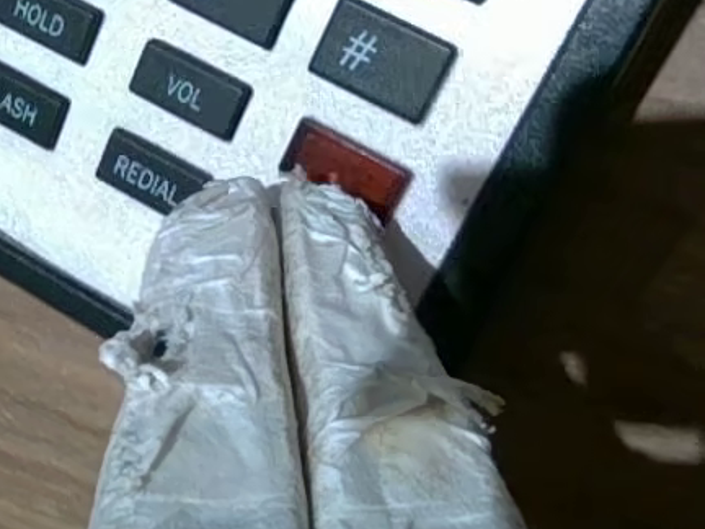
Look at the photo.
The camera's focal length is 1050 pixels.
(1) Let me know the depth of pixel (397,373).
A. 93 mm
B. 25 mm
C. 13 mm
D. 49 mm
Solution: A.
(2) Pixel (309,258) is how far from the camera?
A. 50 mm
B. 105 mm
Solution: B.
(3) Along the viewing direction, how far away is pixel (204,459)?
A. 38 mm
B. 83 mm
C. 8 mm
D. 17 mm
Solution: B.
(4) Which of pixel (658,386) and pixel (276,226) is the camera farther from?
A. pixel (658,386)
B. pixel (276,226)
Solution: A.
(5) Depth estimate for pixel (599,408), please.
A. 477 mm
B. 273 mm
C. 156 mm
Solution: C.
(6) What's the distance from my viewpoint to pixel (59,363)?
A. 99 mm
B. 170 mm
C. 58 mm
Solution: B.
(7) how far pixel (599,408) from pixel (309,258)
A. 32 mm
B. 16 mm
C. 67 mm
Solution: C.
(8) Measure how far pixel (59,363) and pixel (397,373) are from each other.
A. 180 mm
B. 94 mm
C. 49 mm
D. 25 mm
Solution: B.
